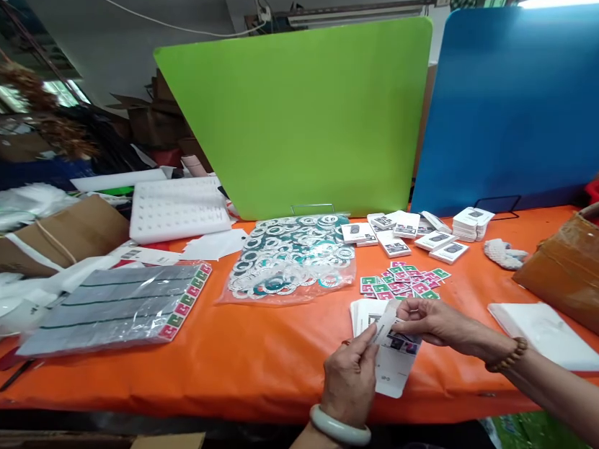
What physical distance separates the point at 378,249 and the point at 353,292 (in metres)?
0.192

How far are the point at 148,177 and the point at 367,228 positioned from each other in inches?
35.60

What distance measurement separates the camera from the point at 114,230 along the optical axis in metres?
0.878

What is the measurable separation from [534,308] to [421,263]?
0.797ft

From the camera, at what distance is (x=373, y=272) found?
549mm

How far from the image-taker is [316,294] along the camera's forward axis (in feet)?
1.708

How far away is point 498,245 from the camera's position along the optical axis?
0.512m

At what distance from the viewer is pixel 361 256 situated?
610 millimetres

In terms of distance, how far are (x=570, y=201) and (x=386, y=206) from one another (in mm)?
694

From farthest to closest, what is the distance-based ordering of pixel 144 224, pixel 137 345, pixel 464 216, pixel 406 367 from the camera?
pixel 144 224 > pixel 464 216 > pixel 137 345 > pixel 406 367

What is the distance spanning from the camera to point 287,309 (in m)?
0.499

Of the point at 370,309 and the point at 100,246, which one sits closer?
the point at 370,309

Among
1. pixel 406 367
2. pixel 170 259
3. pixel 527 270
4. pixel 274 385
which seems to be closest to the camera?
pixel 406 367

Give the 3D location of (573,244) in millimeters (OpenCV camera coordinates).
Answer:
(445, 42, 301)

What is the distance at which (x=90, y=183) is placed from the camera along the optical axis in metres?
1.018

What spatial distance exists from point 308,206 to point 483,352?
0.679 meters

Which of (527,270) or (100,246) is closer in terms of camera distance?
(527,270)

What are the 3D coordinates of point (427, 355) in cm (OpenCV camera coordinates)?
(22.1, 30.1, 35.1)

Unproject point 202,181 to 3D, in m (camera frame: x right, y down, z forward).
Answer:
(-0.376, -0.228, 1.014)

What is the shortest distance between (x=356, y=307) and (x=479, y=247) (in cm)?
44.1

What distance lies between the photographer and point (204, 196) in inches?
37.56

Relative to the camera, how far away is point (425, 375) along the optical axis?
12.51 inches

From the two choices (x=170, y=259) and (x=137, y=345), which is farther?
(x=170, y=259)
